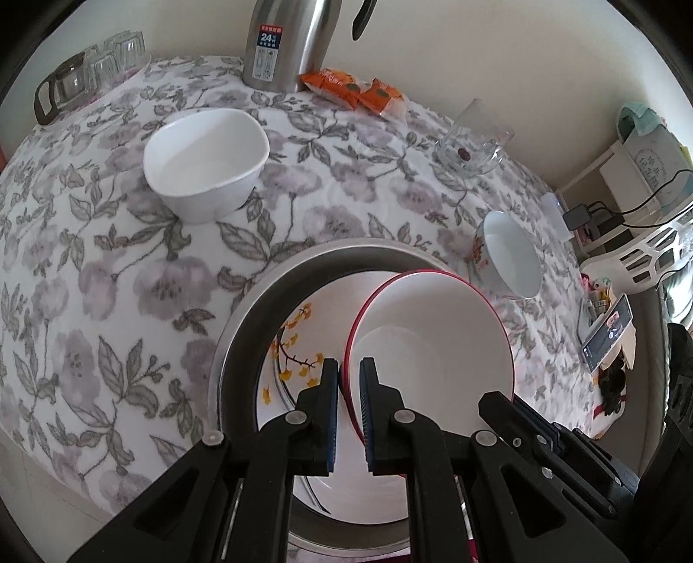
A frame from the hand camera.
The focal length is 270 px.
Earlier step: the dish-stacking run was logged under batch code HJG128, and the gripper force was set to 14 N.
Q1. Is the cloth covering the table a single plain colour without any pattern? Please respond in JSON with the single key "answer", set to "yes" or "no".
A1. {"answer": "no"}

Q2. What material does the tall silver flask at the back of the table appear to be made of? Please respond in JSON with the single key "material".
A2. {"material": "metal"}

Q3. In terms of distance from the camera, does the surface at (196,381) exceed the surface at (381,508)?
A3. yes

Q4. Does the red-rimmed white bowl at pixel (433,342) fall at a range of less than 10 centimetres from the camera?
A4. no

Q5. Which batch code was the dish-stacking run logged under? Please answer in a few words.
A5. Batch code HJG128

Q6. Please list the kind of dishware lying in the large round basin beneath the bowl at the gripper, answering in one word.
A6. Plates

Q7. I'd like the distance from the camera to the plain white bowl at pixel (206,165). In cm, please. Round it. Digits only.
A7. 23

